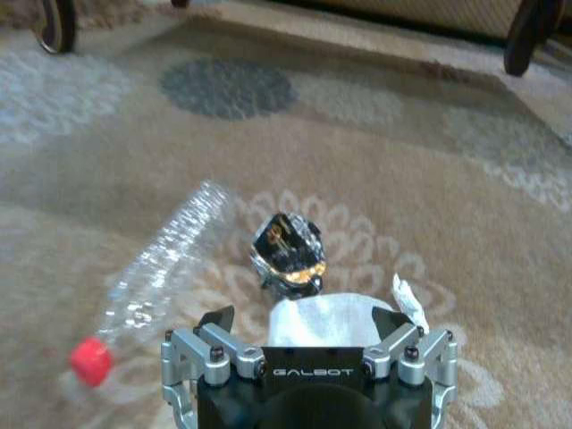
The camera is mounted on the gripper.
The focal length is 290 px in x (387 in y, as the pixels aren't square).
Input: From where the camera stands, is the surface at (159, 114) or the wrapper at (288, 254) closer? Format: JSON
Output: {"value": "wrapper at (288, 254)"}
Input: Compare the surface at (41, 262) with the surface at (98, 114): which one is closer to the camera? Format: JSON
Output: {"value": "surface at (41, 262)"}
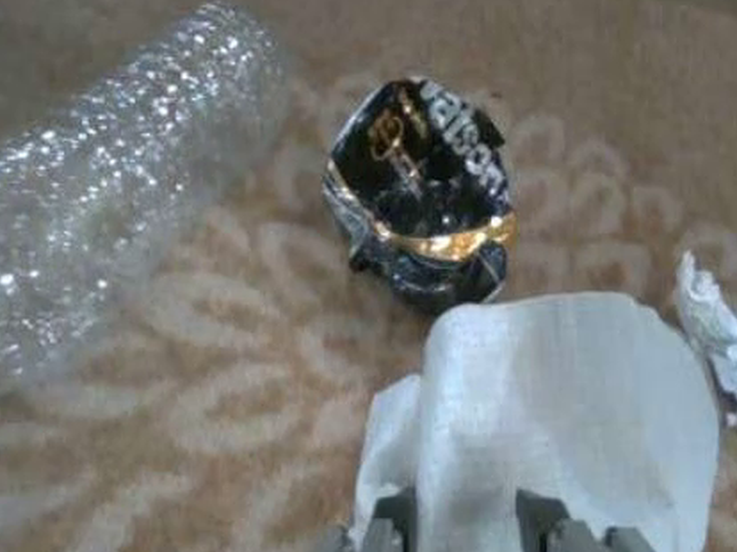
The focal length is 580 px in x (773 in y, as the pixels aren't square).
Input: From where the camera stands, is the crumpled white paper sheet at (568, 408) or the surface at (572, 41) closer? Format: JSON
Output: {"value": "crumpled white paper sheet at (568, 408)"}
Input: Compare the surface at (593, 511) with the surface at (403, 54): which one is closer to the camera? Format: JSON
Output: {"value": "surface at (593, 511)"}
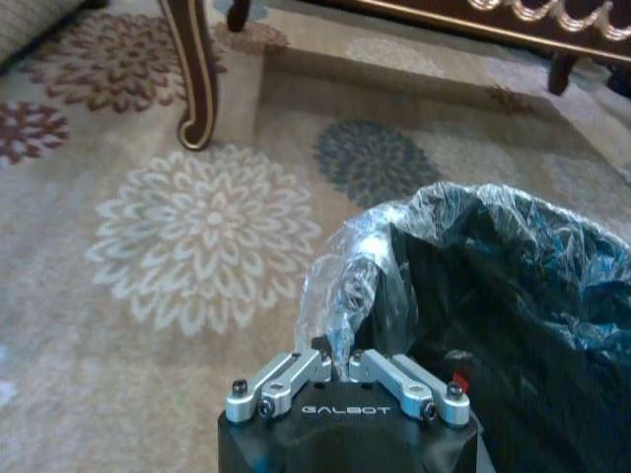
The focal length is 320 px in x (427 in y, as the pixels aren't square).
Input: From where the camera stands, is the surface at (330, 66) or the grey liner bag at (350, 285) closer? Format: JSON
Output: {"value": "grey liner bag at (350, 285)"}
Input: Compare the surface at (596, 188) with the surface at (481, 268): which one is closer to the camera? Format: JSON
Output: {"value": "surface at (481, 268)"}
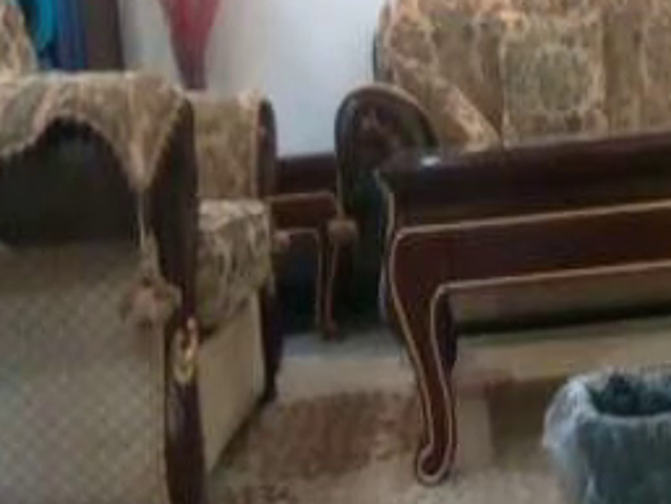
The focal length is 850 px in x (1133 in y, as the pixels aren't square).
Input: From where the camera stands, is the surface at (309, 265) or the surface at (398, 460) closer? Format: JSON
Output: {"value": "surface at (398, 460)"}
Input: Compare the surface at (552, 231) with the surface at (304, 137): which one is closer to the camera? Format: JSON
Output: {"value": "surface at (552, 231)"}
